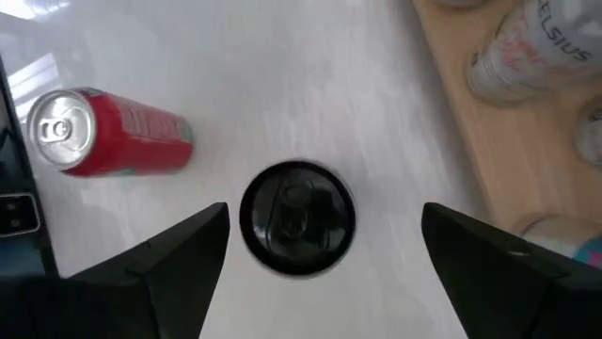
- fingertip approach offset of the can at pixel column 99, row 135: 9.6cm
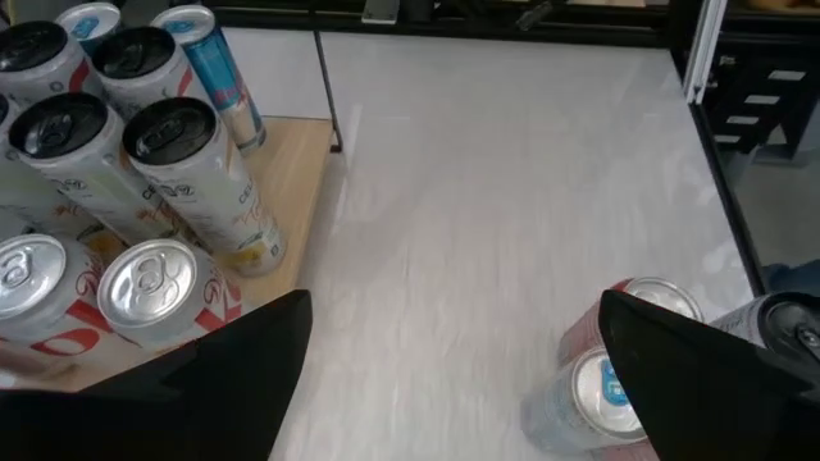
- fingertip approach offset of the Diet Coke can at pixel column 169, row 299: 10.3cm
